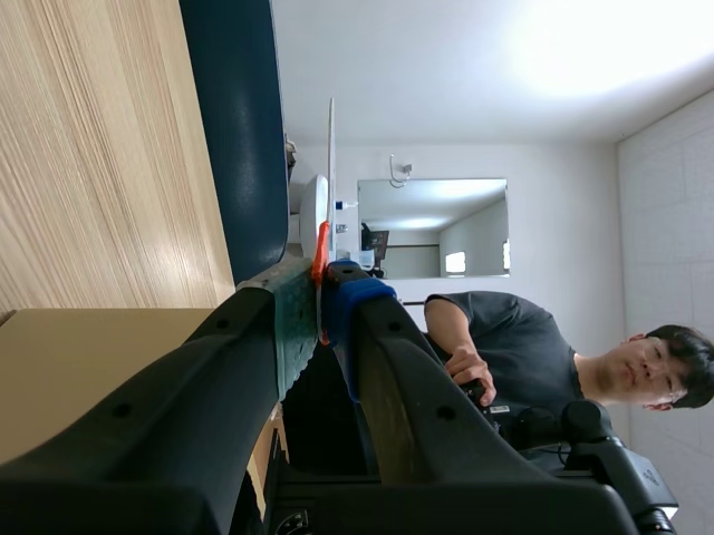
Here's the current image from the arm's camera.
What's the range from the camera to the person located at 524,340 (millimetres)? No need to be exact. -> 1083
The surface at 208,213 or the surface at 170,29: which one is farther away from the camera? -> surface at 208,213
